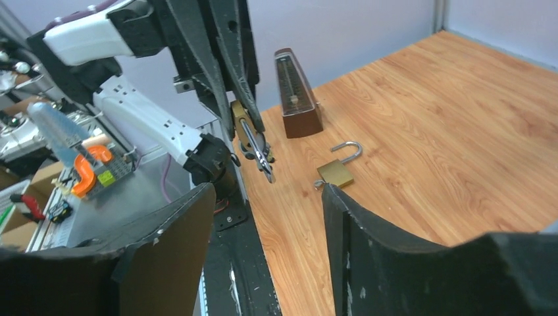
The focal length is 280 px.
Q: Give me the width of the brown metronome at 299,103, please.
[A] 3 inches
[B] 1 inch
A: A
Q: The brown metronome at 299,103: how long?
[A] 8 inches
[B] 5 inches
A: A
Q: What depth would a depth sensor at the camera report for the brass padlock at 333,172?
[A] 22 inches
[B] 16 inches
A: A
